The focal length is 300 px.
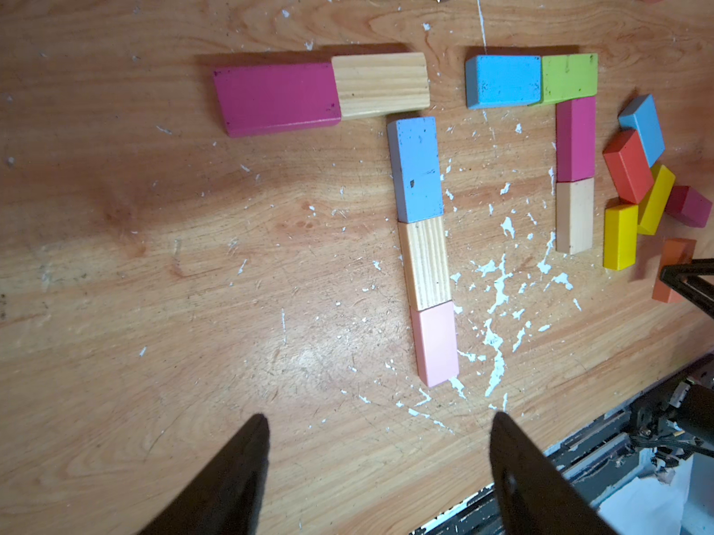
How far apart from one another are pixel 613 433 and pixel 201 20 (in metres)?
0.551

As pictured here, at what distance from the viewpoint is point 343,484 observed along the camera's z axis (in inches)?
9.29

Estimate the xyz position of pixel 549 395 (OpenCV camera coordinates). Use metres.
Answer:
(0.199, 0.123, 0.298)

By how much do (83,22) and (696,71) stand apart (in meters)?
0.506

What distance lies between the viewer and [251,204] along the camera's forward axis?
0.578 ft

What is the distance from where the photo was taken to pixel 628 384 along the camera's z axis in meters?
0.344

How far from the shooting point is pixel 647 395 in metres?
0.366

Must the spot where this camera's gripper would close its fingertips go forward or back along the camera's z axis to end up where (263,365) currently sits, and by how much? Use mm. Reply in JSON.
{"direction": "forward", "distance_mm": 101}

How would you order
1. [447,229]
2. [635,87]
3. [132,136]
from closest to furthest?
[132,136]
[447,229]
[635,87]

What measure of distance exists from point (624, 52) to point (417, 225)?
0.839ft

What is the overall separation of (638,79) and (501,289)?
0.757 feet

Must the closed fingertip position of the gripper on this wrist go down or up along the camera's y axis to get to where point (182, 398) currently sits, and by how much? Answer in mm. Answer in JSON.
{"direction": "down", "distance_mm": 24}

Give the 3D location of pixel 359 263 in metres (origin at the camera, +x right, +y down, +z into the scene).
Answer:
(0.002, -0.003, 0.204)

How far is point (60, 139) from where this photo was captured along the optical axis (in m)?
0.146

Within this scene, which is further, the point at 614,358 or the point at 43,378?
the point at 614,358

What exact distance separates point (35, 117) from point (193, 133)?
60 millimetres

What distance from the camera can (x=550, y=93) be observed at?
0.212 metres

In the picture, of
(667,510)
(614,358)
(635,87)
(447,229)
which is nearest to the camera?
(447,229)

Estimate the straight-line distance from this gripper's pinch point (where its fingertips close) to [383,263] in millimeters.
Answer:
125

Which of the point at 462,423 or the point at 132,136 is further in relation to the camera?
the point at 462,423

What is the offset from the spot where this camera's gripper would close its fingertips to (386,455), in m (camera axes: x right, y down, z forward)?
(0.017, 0.094, 0.148)

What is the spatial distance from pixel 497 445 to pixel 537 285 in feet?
0.714

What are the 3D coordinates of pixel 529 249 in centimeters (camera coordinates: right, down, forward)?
(15.2, -1.5, 25.2)

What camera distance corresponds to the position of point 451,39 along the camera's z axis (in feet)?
0.635

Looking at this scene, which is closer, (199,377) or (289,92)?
(289,92)

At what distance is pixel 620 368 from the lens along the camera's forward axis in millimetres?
333

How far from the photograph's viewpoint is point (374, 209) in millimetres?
200
